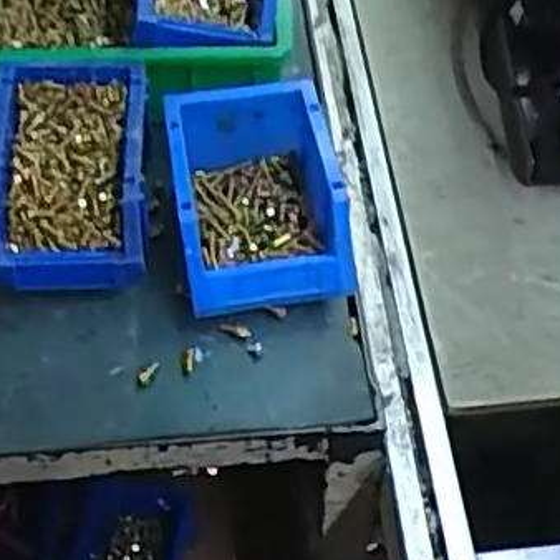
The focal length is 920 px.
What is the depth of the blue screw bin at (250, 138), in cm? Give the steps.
Edges: (236, 86), (268, 309)
Physical span ≈ 15.3 cm
Span in the image = sqrt((268 - 236)^2 + (309 - 86)^2) = 225 px
Distance = focal length * physical span / span in the image = 920 * 15.3 / 225 = 62.6 cm
